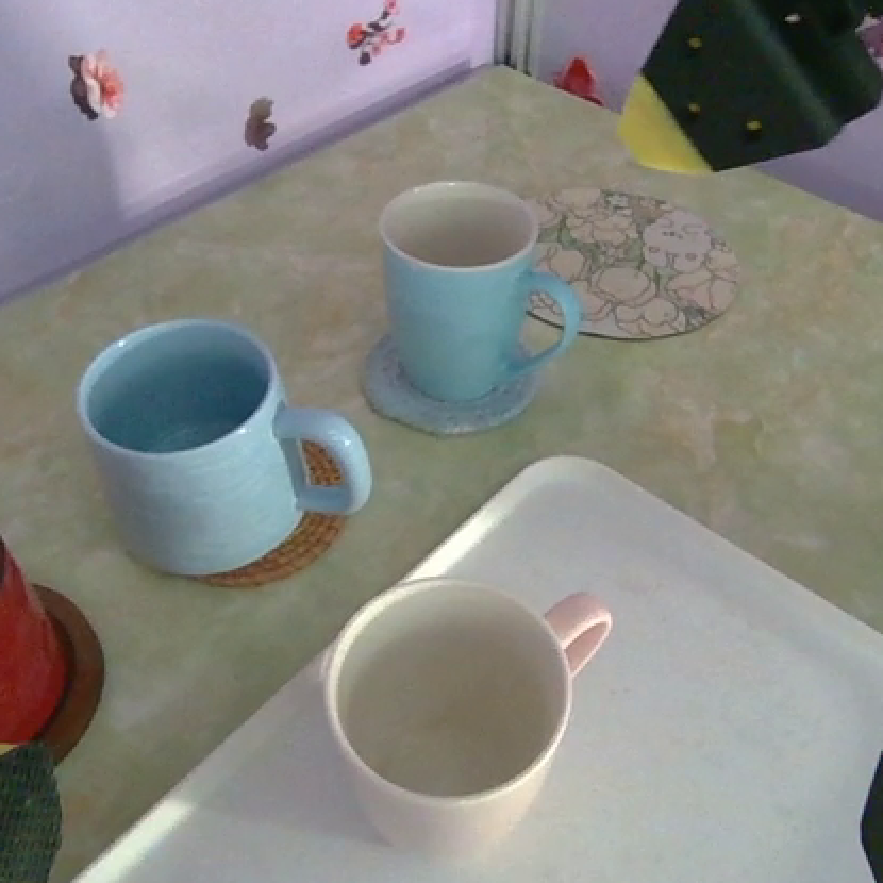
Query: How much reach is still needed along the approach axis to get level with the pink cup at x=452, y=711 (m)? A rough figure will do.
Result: 0.19 m or so.
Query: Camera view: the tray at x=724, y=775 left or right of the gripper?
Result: Right.
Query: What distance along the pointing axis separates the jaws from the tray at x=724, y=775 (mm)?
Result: 184 mm in the pointing direction.
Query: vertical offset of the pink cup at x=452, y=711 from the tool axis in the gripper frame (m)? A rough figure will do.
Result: The gripper should go 0.19 m down.
